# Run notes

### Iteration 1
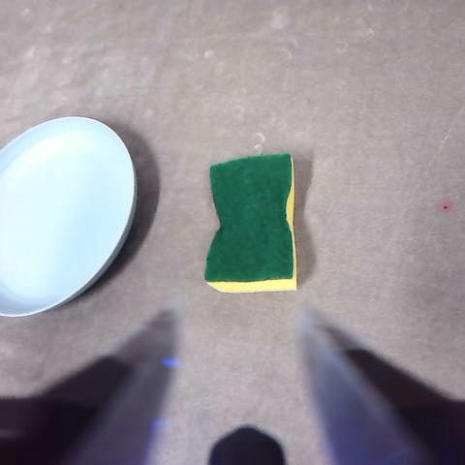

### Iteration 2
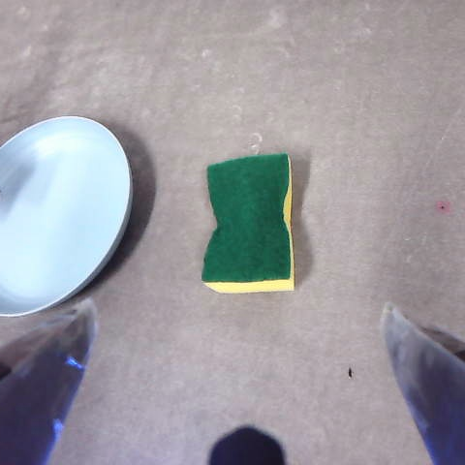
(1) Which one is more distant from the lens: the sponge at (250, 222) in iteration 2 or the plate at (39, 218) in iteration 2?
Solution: The plate
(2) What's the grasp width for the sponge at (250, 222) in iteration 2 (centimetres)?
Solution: About 5.8 centimeters
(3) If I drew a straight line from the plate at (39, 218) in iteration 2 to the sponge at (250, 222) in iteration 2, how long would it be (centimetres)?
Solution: About 23.2 centimeters
